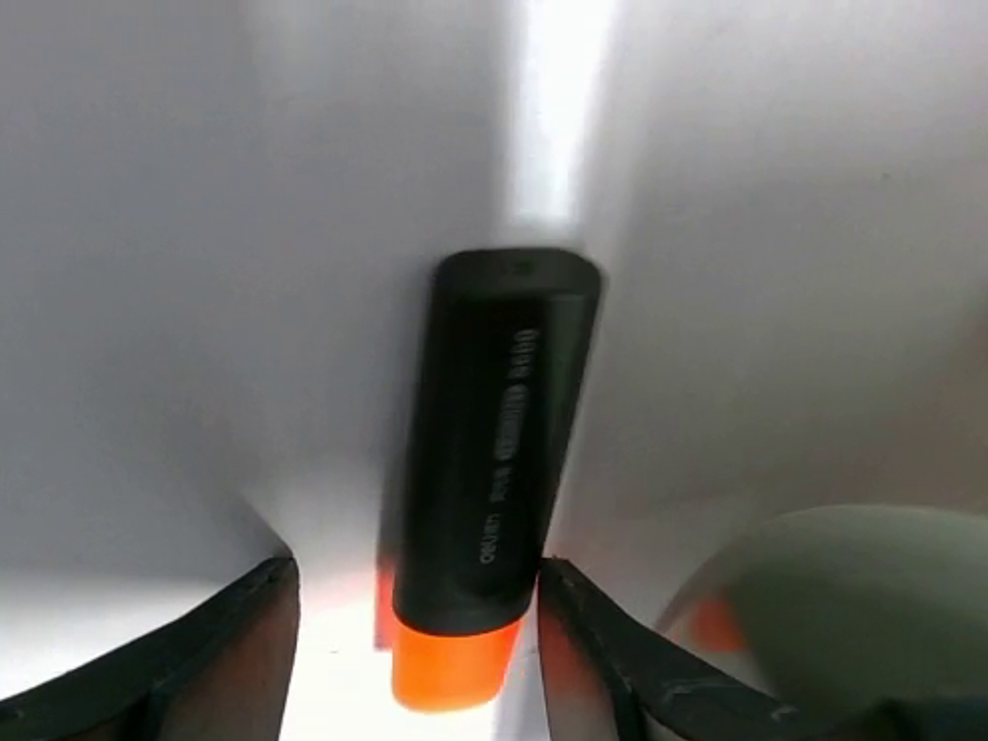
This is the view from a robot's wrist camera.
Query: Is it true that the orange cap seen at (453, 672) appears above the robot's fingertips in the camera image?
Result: no
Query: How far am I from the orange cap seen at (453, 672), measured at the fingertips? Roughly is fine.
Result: 2 centimeters
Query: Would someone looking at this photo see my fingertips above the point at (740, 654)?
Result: yes
